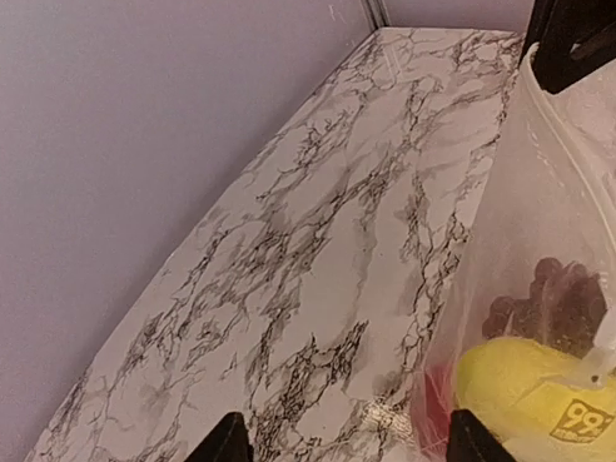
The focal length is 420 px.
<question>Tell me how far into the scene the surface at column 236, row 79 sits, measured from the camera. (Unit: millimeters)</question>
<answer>620 millimeters</answer>
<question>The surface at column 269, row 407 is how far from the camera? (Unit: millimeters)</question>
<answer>386 millimeters</answer>
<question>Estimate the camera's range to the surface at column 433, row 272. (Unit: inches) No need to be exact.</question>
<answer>16 inches</answer>
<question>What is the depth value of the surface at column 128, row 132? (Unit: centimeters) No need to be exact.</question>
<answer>52 centimeters</answer>
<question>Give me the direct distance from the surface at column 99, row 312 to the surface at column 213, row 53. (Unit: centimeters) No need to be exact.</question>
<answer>41 centimeters</answer>
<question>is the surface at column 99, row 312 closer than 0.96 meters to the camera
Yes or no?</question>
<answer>Yes</answer>
